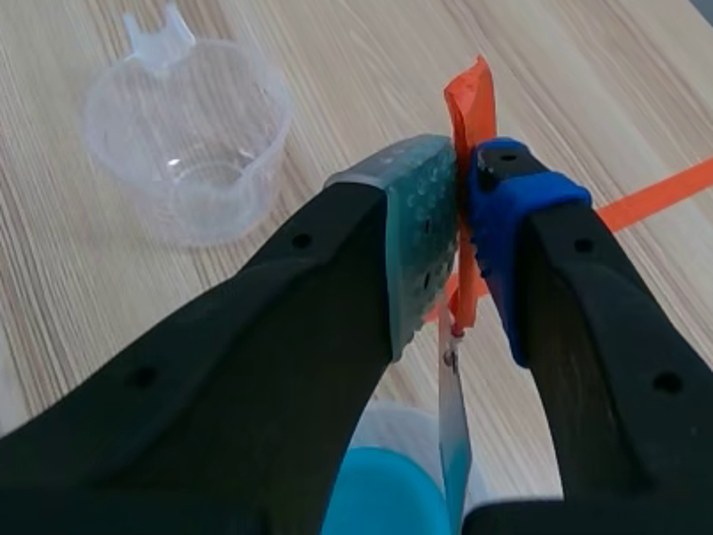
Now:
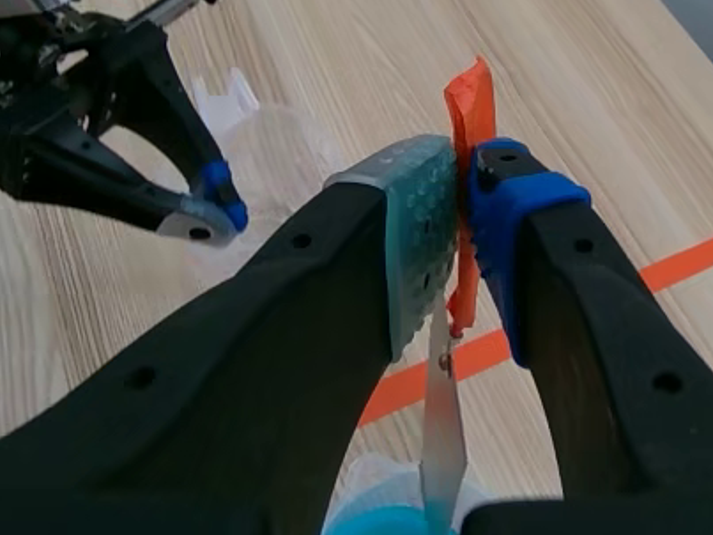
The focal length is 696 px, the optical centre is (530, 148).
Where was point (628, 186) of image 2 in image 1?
[599, 120]
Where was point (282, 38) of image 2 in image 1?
out of view
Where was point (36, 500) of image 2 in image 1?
on the gripper
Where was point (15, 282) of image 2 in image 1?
out of view
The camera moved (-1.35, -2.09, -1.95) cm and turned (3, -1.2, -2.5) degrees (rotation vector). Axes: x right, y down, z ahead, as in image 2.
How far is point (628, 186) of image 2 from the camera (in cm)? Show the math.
Same point in image 1: (599, 120)
Lens distortion: small
Without the rotation = (599, 120) rotated by (-3, 1.2, 2.5) degrees = (614, 160)
Disparity in y = 160 - 186 = -26 px
Pixels from centre = 160 - 148 = 12 px
Depth = (focal length · move down - pixels from centre · move ahead) / disparity = (696 · (-2.09) - 12 · (-1.95)) / (-26) = (-1454.64 - (-23.4)) / (-26) = -1431.24 / (-26) = 55.0 cm
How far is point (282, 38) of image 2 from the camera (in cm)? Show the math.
Same point in image 1: out of view, so can't triangulate
Depth by eye ≈ 53.2 cm
